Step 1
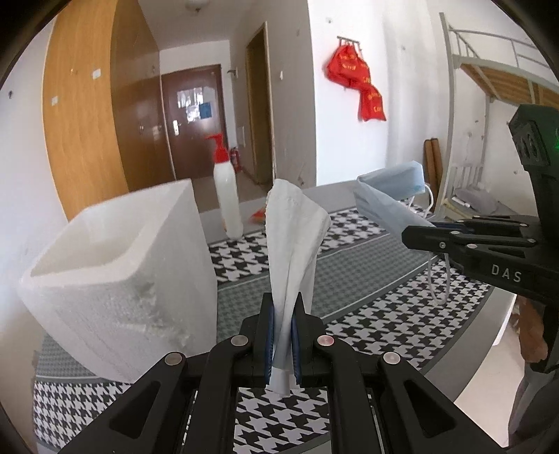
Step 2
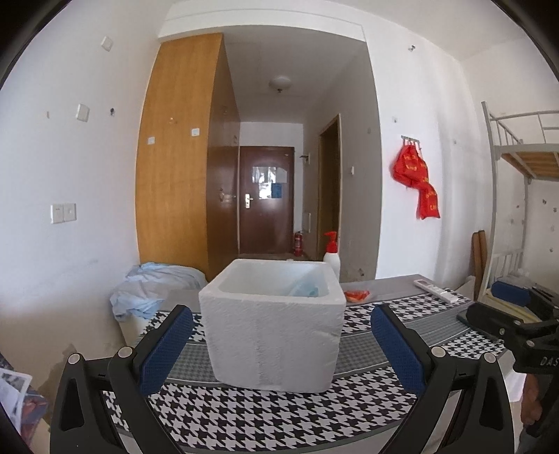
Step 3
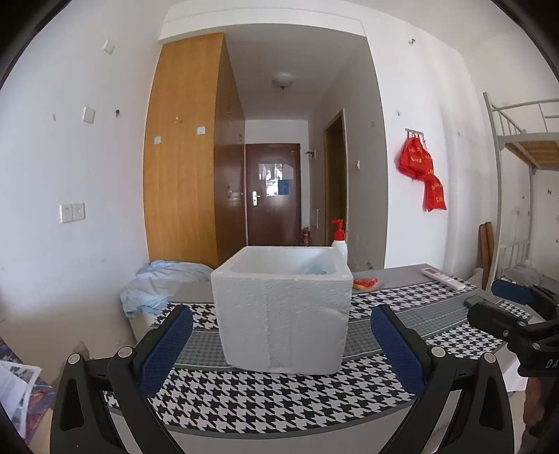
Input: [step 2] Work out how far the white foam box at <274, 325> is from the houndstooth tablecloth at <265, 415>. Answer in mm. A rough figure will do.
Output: Close to 139 mm.
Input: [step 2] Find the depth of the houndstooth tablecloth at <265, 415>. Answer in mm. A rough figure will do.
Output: Looks like 221 mm.
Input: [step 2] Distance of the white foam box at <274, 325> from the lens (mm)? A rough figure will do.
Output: 242 mm from the camera.
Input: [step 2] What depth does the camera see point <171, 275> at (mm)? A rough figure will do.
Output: It's 1308 mm away.
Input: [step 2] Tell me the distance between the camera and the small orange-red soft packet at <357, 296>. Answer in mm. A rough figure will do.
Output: It's roughly 560 mm from the lens.
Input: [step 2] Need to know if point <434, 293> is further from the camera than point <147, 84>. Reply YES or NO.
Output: NO
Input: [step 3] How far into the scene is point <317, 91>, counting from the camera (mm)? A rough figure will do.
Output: Approximately 2478 mm.
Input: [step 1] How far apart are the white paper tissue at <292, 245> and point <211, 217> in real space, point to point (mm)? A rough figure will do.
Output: Looks like 419 mm.
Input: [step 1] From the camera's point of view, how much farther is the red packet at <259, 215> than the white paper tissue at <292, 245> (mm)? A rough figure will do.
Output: Depth difference is 325 mm.
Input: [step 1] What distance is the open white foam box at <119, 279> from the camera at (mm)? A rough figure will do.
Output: About 89 mm.
